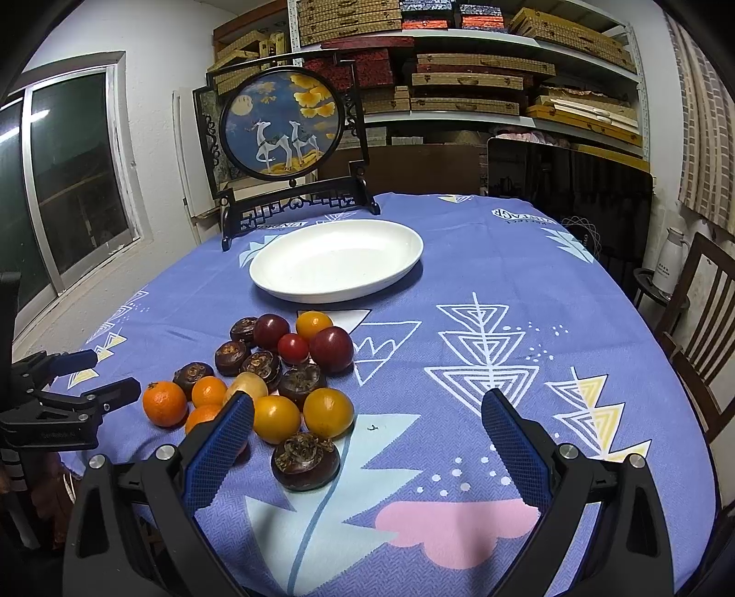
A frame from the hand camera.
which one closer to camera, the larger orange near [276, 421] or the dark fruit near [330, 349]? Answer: The larger orange.
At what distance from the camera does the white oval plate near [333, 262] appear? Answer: About 43.4 centimeters.
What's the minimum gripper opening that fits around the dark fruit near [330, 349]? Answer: About 3.7 centimeters.
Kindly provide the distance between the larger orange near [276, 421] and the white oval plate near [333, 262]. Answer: About 29.9 centimeters.
